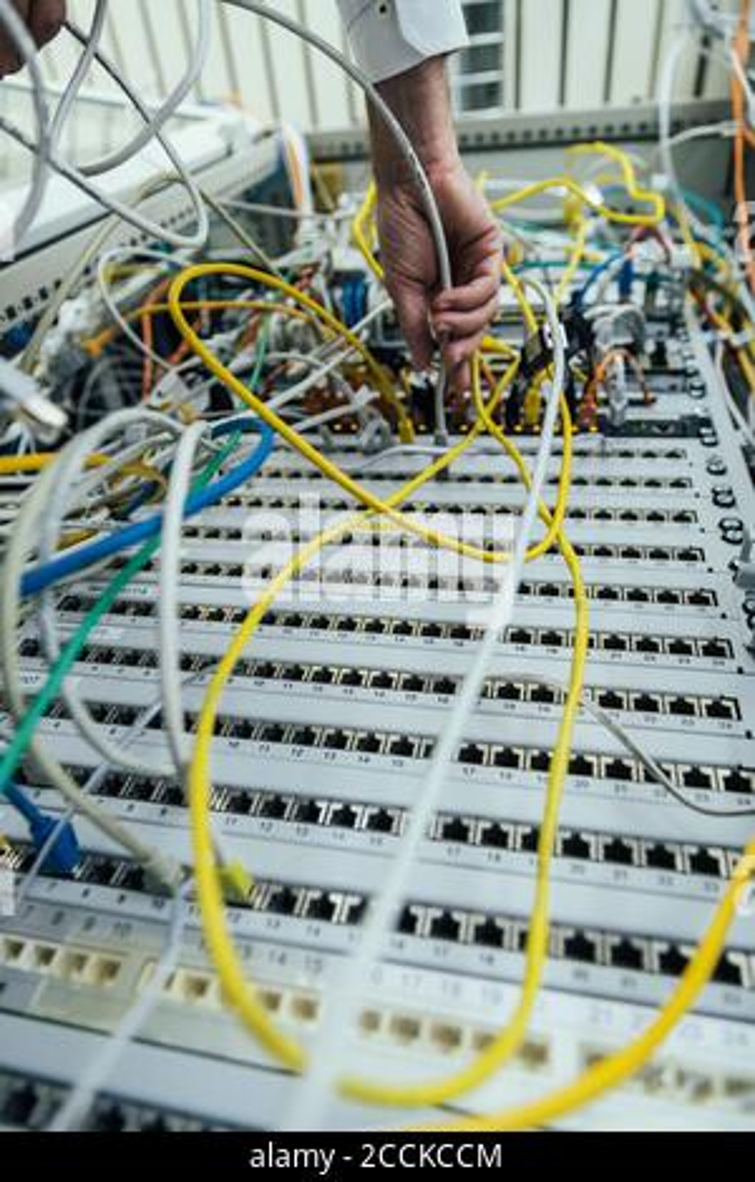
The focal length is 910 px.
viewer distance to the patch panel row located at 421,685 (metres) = 0.565
